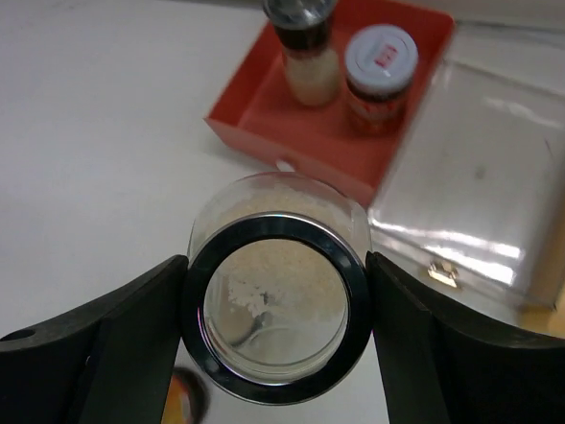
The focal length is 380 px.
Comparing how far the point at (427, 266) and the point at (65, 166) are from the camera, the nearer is the point at (427, 266).
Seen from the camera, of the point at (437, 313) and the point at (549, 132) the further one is the point at (549, 132).
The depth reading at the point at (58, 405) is 2.6 inches.
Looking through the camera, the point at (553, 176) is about 14.1 inches away.
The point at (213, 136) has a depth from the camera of 17.3 inches.
